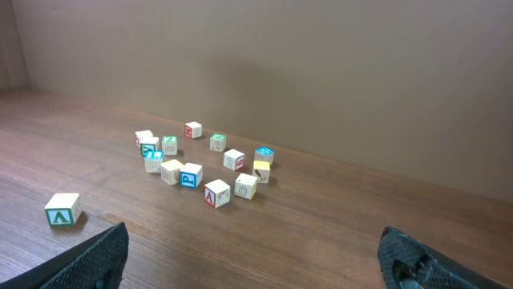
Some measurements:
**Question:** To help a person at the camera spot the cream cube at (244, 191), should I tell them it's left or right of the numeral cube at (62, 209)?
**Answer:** right

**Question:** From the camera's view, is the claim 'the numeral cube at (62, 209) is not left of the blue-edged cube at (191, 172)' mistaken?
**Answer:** yes

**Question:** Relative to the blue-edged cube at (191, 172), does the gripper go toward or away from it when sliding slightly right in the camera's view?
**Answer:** away from

